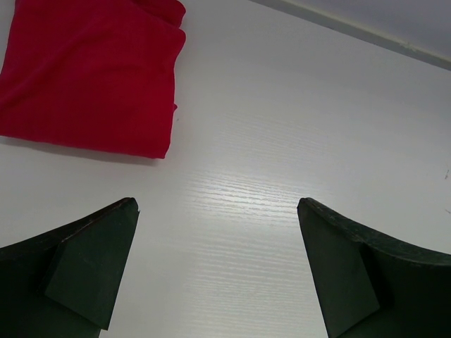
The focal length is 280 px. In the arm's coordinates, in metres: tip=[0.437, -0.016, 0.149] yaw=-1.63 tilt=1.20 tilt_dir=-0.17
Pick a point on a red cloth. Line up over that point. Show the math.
Red cloth: pixel (87, 77)
Spot straight below the gripper: (184, 227)
Error right in the image ≈ -0.094 m
Error up in the image ≈ 0.116 m
Image right, in the arm's axes = (cos(yaw), sin(yaw)) = (cos(-1.63), sin(-1.63)) = (-0.059, -0.998)
Image up, in the arm's axes = (-sin(yaw), cos(yaw)) = (0.998, -0.059)
Move = error right * image right + error up * image up = -0.094 * (-0.059, -0.998) + 0.116 * (0.998, -0.059) = (0.121, 0.087) m
Target = tip + move = (0.437, -0.016) + (0.121, 0.087) = (0.558, 0.071) m
Length of the move = sqrt(0.121^2 + 0.087^2) = 0.149 m
Already lined up (within 0.02 m)? 0.149 >= 0.02, so no
